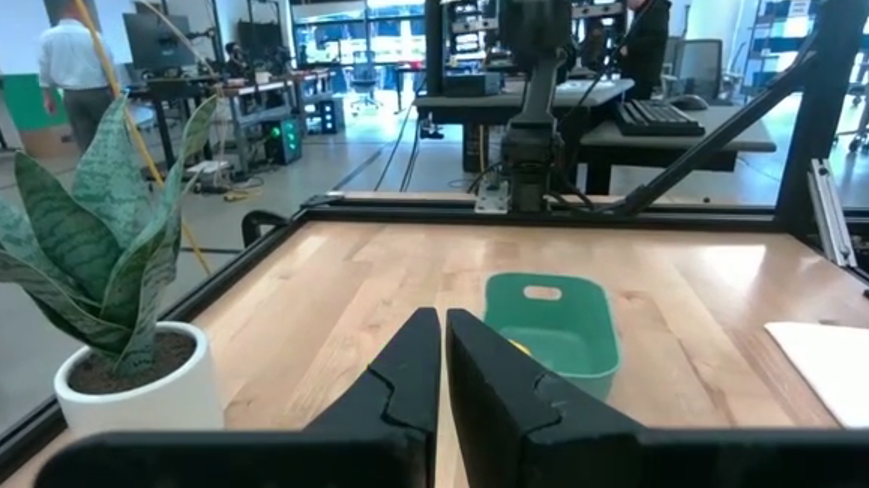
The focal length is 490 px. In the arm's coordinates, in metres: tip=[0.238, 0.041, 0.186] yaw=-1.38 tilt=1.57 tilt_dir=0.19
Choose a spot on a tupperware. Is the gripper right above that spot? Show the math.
Tupperware: pixel (556, 328)
Where the gripper would land: below the image
Gap right in the image ≈ 0.127 m
Gap up in the image ≈ 0.310 m
Image right, in the arm's axes = (cos(yaw), sin(yaw)) = (cos(-1.38), sin(-1.38)) = (0.190, -0.982)
Image up, in the arm's axes = (-sin(yaw), cos(yaw)) = (0.982, 0.190)
Move = gap right × image right + gap up × image up = 0.127 × (0.190, -0.982) + 0.310 × (0.982, 0.190) = (0.329, -0.066) m
Target = tip + move = (0.238, 0.041) + (0.329, -0.066) = (0.567, -0.025) m
Distance to move = √(0.329² + (-0.066)²) = 0.336 m
Lined up (within 0.02 m)? 0.336 ≥ 0.02, so no
